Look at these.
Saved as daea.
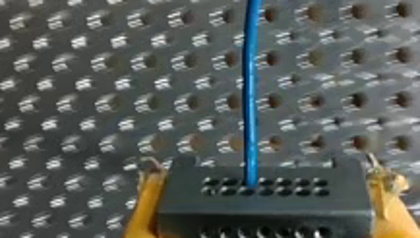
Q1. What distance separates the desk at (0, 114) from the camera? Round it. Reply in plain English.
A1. That's 0.31 m.

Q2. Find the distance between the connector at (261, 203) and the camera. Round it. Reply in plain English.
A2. Depth: 0.11 m.

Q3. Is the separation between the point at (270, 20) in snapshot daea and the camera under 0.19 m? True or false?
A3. False

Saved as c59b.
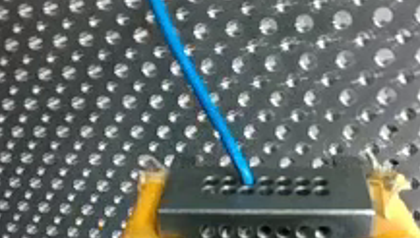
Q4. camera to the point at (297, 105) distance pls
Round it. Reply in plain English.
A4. Somewhere near 0.32 m.

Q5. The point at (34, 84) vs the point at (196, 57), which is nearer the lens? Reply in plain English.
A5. The point at (196, 57).

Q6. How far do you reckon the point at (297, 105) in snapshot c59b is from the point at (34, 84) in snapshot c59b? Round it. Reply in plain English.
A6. About 0.18 m apart.

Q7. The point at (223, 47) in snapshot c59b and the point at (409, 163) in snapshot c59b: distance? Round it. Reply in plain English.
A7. Looks like 0.12 m.

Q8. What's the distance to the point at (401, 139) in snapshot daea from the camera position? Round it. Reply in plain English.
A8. The point at (401, 139) in snapshot daea sits about 0.27 m away.

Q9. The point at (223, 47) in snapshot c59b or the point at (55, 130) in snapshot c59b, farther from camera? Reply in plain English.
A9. The point at (55, 130) in snapshot c59b sits farther back.

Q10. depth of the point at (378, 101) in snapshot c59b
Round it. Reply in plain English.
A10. About 0.30 m from the camera.

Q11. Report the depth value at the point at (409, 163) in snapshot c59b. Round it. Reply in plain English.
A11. It's roughly 0.30 m from the lens.

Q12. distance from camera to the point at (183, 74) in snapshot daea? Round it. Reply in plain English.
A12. Its depth is about 0.29 m.

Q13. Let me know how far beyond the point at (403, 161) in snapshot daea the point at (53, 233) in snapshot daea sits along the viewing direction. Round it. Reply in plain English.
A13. Approximately 0.04 m.

